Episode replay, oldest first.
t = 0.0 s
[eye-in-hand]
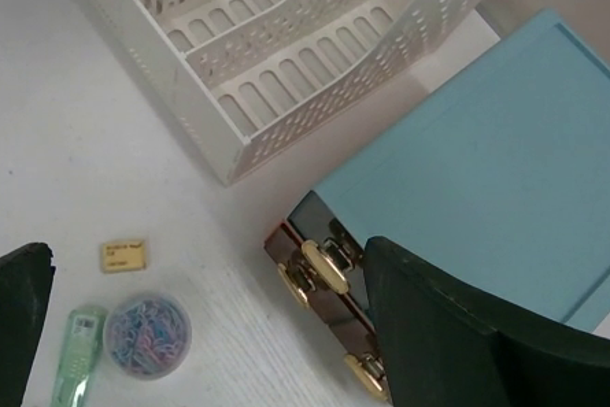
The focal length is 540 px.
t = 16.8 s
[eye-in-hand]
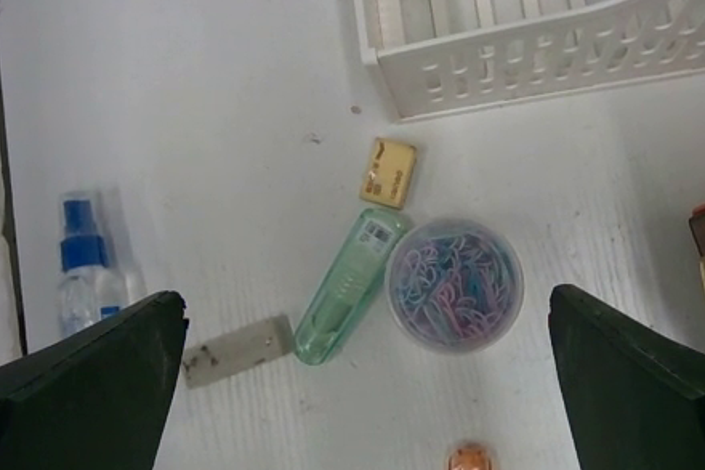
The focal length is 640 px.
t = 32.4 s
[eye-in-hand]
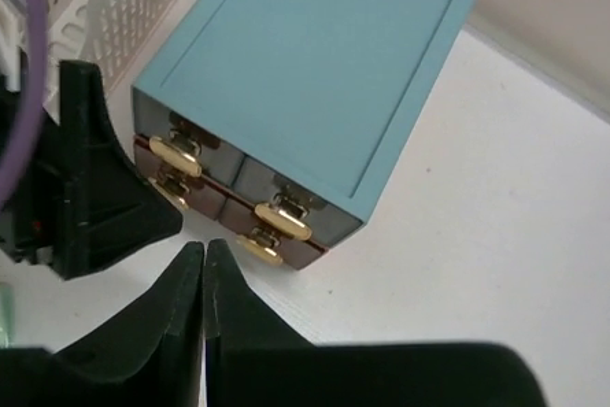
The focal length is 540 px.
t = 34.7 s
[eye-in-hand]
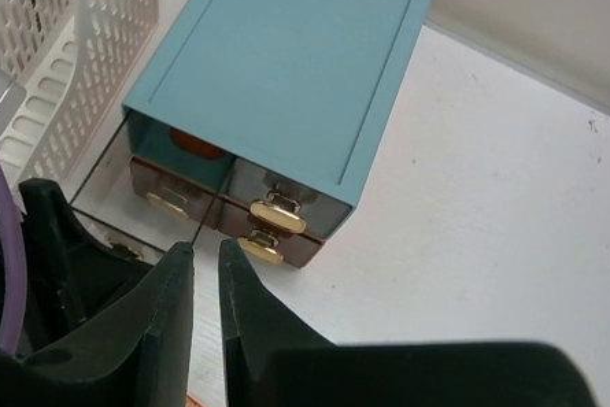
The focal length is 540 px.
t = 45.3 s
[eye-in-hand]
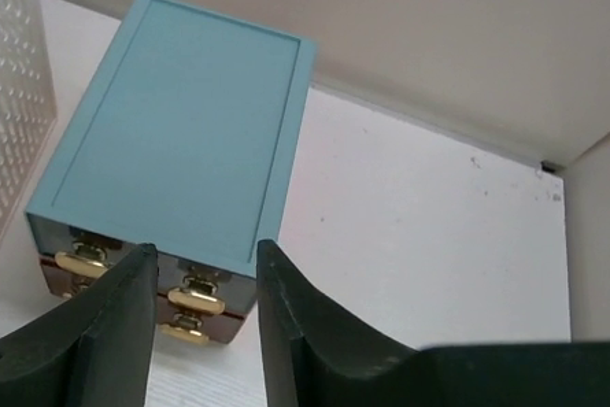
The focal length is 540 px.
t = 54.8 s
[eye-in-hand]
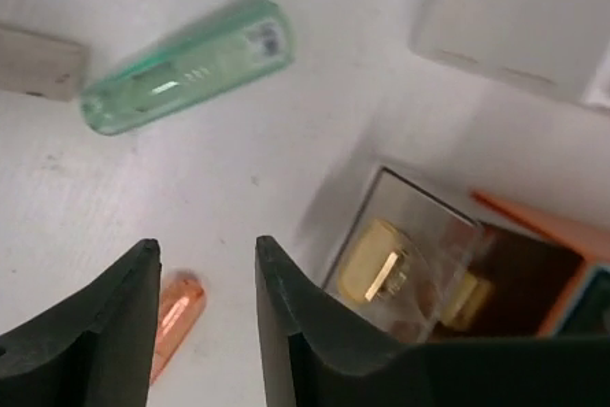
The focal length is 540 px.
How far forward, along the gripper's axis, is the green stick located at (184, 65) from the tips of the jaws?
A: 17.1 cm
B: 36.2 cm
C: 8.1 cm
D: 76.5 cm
C
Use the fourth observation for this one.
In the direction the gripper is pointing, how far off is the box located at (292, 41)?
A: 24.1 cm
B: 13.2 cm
A
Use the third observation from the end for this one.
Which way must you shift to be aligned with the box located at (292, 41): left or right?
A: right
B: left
A
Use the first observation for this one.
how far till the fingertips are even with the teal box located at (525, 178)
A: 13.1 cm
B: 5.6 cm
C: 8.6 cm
A
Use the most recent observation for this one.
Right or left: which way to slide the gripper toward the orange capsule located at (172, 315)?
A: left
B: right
A
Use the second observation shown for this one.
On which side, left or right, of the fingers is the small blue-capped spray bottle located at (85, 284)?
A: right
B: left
B
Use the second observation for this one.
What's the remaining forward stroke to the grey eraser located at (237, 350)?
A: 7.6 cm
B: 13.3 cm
A
